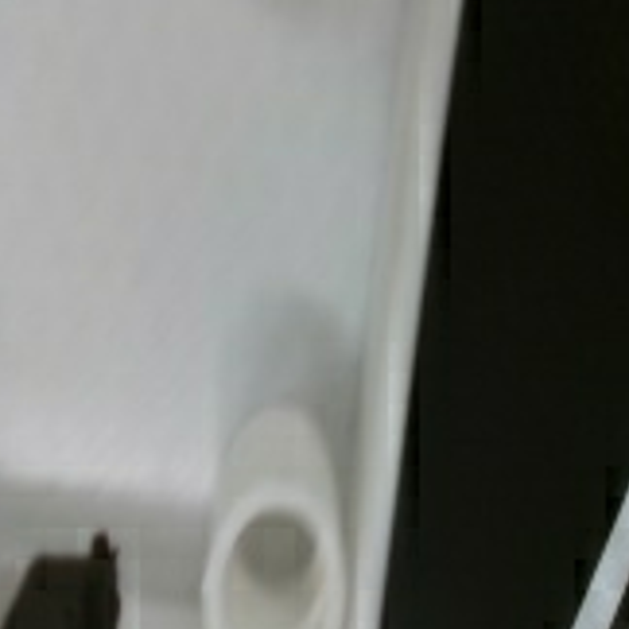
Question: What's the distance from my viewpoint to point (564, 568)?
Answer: Point (564, 568) lies at roughly 186 mm from the camera.

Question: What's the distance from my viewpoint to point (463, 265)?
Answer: Point (463, 265) lies at roughly 167 mm from the camera.

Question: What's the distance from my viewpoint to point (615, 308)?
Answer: Point (615, 308) lies at roughly 173 mm from the camera.

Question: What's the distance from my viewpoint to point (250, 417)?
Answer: Point (250, 417) lies at roughly 166 mm from the camera.

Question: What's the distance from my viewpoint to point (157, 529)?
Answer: Point (157, 529) lies at roughly 169 mm from the camera.

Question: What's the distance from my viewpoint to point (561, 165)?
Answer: Point (561, 165) lies at roughly 165 mm from the camera.

